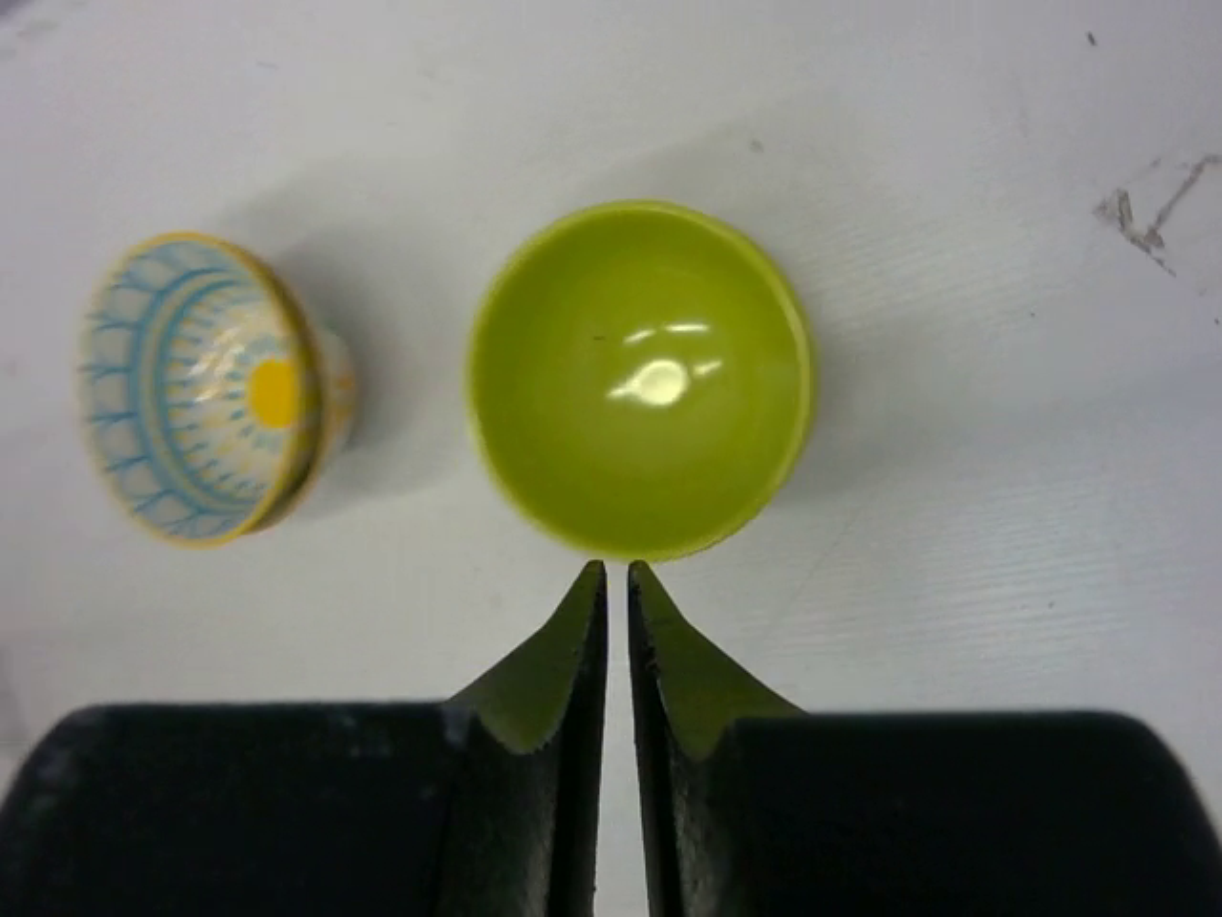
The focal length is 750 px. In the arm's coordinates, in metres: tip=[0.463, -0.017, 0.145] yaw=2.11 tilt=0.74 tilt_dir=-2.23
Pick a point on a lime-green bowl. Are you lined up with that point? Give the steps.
Lime-green bowl: at (642, 363)
Going straight down, the gripper lands at: (738, 451)
Offset right in the image ~ -0.038 m
Offset up in the image ~ 0.031 m
Image right, in the arm's axes = (cos(yaw), sin(yaw)) = (cos(2.11), sin(2.11)) = (-0.513, 0.858)
Image up, in the arm's axes = (-sin(yaw), cos(yaw)) = (-0.858, -0.513)
Move = offset right * image right + offset up * image up = -0.038 * (-0.513, 0.858) + 0.031 * (-0.858, -0.513) = (-0.007, -0.049) m
Goal = tip + move = (0.463, -0.017) + (-0.007, -0.049) = (0.456, -0.066) m
Distance to move = sqrt((-0.007)**2 + (-0.049)**2) = 0.049 m
Lined up (within 0.02 m)? 0.049 >= 0.02, so no
